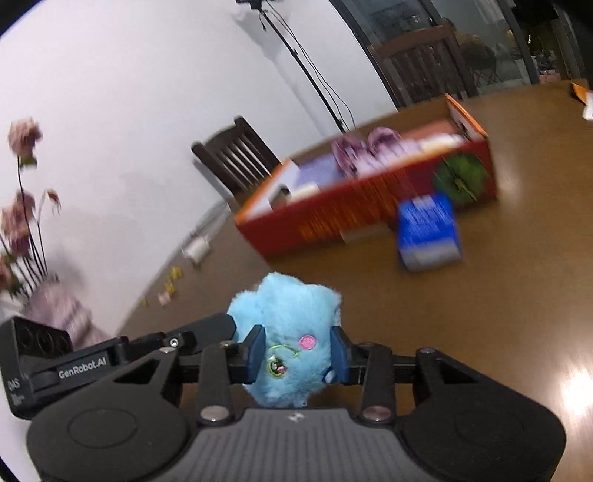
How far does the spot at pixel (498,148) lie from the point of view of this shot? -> 0.275 m
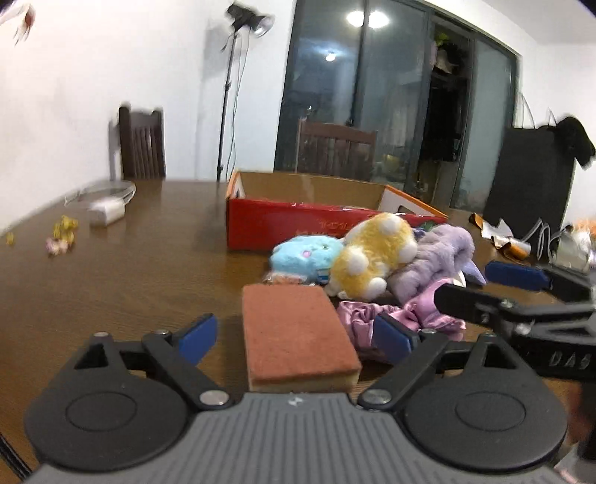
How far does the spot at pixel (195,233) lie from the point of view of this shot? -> 0.378 m
